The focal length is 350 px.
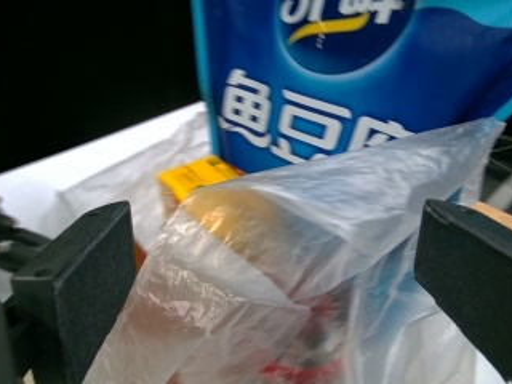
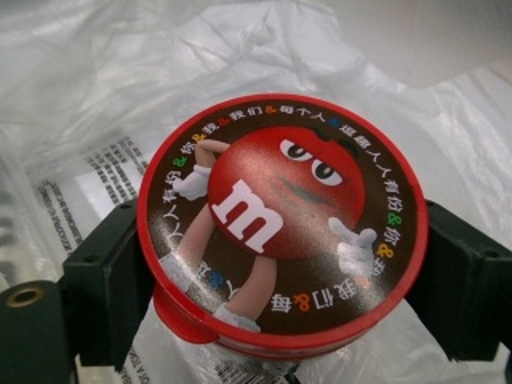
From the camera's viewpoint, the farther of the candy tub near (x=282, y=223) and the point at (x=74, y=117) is the point at (x=74, y=117).
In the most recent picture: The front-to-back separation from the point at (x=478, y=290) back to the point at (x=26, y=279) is 4.7 centimetres.
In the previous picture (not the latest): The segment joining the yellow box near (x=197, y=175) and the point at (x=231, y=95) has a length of 5.1 centimetres.
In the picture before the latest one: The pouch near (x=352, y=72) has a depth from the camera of 15.7 centimetres.
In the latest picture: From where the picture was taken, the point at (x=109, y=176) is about 20.5 centimetres away.
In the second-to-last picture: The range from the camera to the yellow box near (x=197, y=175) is 20.3 centimetres.
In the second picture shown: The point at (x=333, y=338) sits 6.6 centimetres from the camera.
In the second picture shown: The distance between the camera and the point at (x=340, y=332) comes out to 6.6 centimetres.
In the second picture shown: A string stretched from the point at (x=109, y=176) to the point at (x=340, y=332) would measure 17.7 centimetres.
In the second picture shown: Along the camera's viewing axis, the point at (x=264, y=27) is 23.9 centimetres out.
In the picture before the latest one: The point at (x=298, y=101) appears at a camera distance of 17.6 centimetres.
